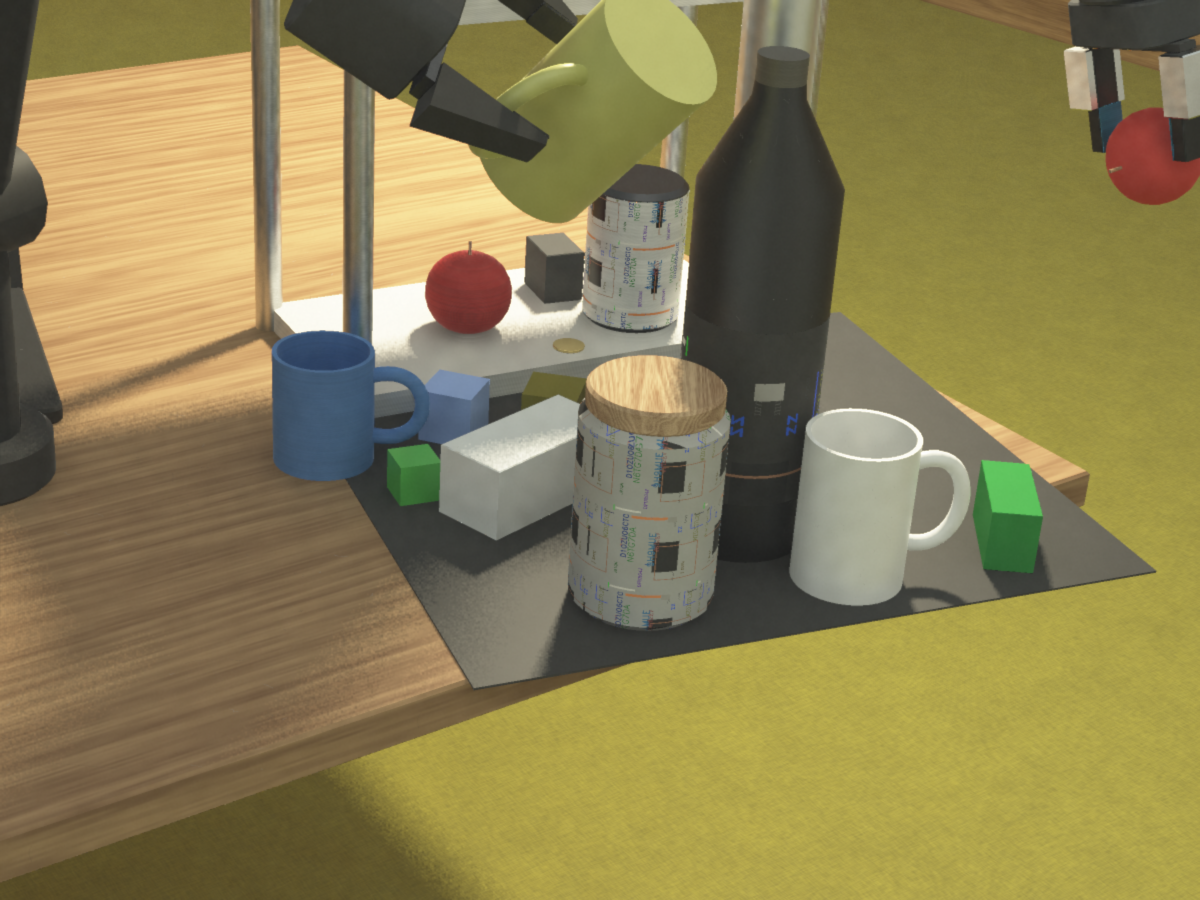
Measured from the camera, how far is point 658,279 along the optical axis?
1.521 m

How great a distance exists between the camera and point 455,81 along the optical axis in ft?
3.120

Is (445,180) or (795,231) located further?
(445,180)

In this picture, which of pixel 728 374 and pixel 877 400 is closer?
pixel 728 374

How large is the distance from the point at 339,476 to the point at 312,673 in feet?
0.744

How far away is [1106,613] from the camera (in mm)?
2573

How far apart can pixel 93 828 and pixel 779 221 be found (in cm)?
50.1

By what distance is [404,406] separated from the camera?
4.707 feet

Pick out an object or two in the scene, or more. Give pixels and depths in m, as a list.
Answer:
- jar (648, 492): 1.152 m

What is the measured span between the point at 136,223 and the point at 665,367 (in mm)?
705

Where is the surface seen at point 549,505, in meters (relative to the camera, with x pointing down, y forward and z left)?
(0.035, 1.313, 0.032)

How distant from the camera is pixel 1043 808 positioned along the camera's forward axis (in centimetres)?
220.0

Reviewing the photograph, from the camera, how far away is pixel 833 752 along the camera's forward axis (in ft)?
7.444

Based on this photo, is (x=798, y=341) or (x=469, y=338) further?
(x=469, y=338)

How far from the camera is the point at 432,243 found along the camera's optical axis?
5.676ft

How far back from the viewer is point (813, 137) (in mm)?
1183

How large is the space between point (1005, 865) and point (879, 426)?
38.98 inches

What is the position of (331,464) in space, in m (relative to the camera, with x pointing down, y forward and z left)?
(0.009, 1.336, 0.174)
